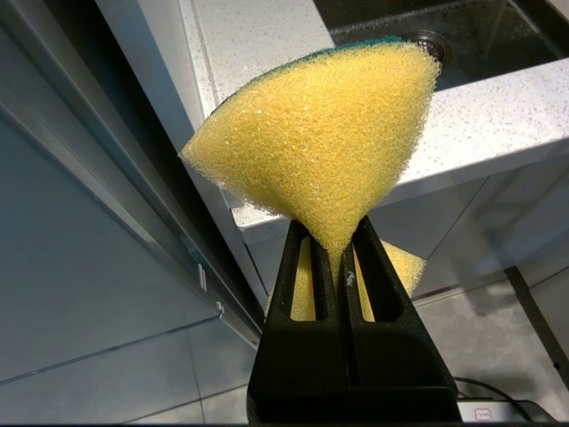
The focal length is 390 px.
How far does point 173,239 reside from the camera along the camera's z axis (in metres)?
0.28

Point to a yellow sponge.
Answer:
(314, 130)

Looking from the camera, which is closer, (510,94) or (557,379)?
(510,94)

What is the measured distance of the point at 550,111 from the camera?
1.308 feet

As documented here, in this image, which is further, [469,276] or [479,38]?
[469,276]

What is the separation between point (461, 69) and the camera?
72.9 centimetres

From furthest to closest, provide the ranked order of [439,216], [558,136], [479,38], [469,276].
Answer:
[469,276] → [479,38] → [439,216] → [558,136]

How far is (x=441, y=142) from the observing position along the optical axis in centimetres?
39.0

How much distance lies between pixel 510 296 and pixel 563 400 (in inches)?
10.15

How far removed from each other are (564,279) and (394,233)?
62.3cm

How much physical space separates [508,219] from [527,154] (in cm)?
25.9

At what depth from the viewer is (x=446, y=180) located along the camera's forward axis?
0.39m

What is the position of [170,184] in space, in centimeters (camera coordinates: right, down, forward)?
(-8.4, -2.1, 29.1)

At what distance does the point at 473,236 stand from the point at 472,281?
1.377ft

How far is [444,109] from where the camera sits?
410 mm

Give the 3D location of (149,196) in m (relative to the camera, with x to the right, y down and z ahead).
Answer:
(-0.084, -0.011, 0.245)

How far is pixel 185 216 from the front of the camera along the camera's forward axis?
12.32 inches

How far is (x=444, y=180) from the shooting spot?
1.278 feet
